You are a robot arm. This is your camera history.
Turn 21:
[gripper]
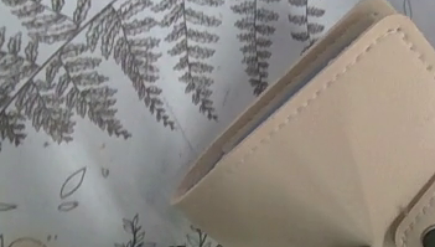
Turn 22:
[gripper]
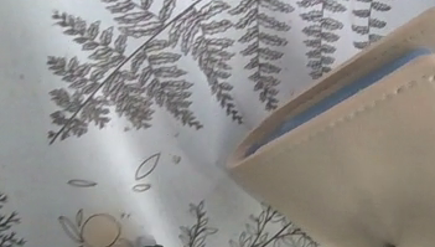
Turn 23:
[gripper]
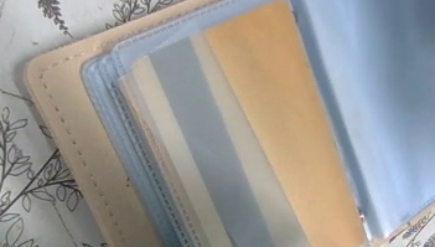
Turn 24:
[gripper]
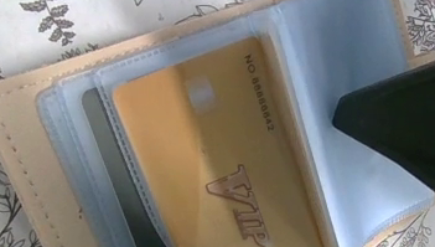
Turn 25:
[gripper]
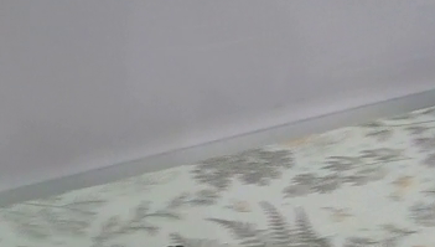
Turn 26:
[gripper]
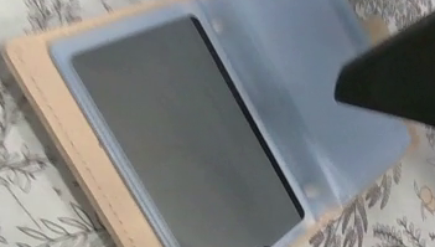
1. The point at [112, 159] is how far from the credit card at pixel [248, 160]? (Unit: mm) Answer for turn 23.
38 mm
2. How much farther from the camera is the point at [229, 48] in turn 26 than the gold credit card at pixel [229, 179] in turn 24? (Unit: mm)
29 mm
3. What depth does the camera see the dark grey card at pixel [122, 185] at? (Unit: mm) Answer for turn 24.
155 mm
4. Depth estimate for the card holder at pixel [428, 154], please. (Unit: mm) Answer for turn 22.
110 mm
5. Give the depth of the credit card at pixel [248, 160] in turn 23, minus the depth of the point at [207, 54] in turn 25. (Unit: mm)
-259 mm
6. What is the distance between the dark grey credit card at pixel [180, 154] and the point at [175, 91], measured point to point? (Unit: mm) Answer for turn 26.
22 mm
